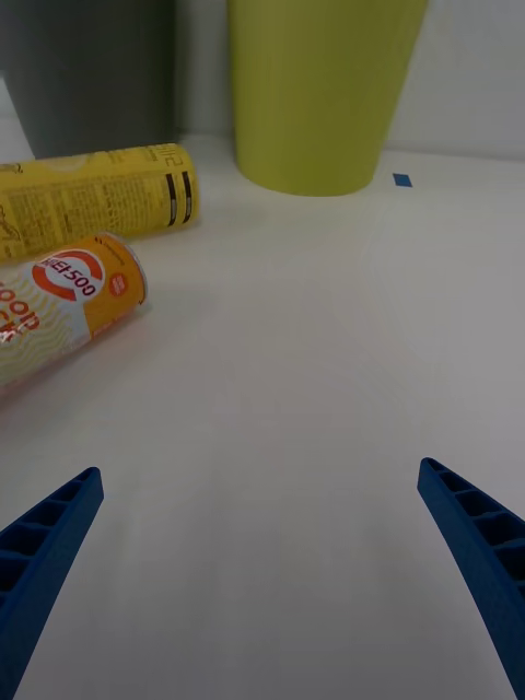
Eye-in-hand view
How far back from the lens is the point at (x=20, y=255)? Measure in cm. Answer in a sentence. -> Along the camera's viewing axis, the point at (x=20, y=255) is 30.5 centimetres out.
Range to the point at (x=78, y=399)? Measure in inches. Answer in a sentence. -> The point at (x=78, y=399) has a depth from the camera of 9.0 inches.
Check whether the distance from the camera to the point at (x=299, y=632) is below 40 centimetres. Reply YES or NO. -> YES
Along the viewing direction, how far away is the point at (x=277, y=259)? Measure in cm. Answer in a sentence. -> The distance between the lens and the point at (x=277, y=259) is 34.7 centimetres.
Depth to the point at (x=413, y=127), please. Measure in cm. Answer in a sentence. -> From the lens, the point at (x=413, y=127) is about 54.9 centimetres away.
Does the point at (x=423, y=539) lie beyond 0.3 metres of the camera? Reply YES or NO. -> NO
